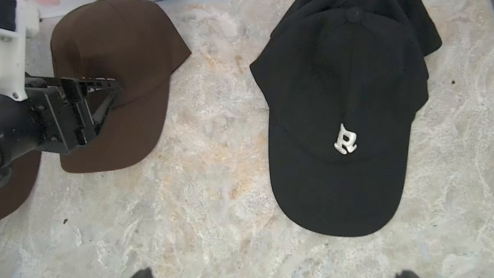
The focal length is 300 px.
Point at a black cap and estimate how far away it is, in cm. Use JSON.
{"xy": [340, 68], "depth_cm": 29.4}
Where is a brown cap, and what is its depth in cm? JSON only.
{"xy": [117, 39], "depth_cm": 37.5}
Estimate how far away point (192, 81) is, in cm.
44.2
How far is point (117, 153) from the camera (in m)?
0.39
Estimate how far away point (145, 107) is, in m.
0.42
